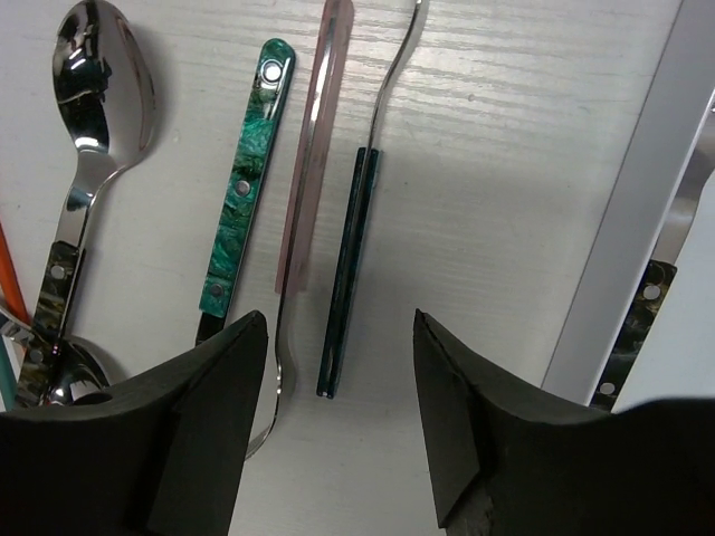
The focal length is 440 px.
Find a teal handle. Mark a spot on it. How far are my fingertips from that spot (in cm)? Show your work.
Where the fingertips would meet: at (339, 323), depth: about 14.9 cm
Teal handle: at (276, 61), depth: about 16.5 cm
Forward = object depth - fingertip depth = 16.5 - 14.9 = 1.6 cm
Right of the fingertips: about -2.4 cm
Down from the fingertips: about -9.7 cm
Distance = sqrt(forward^2 + right^2 + down^2) = sqrt(1.6^2 + (-2.4)^2 + (-9.7)^2) = 10.1 cm
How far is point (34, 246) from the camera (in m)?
0.202
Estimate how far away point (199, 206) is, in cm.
19.0
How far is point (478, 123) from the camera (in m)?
0.172
